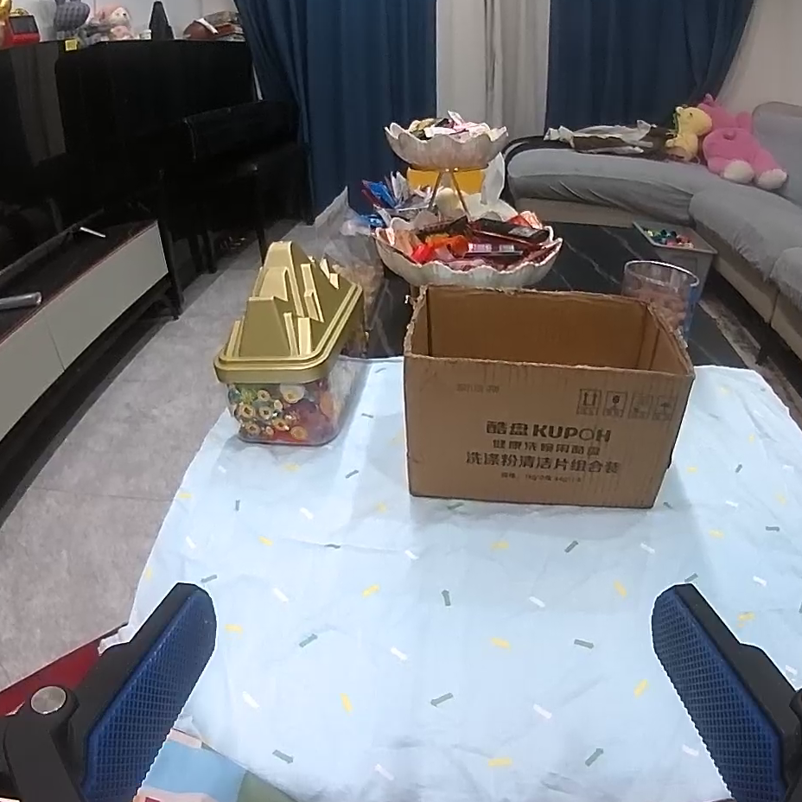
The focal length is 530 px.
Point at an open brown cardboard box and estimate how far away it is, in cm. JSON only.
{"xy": [543, 411], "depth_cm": 41.7}
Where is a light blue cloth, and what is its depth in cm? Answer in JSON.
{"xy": [482, 610], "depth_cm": 40.0}
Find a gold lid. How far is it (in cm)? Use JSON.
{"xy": [294, 359], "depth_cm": 50.1}
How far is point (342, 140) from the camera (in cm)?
246.2
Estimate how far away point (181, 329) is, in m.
1.743
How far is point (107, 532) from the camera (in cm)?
100.3
